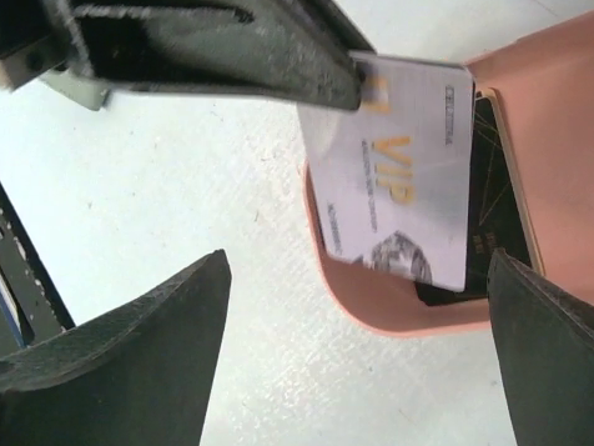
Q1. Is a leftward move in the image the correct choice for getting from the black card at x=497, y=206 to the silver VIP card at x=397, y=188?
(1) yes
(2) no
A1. 1

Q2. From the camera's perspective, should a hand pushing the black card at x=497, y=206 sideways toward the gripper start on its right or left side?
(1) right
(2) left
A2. 1

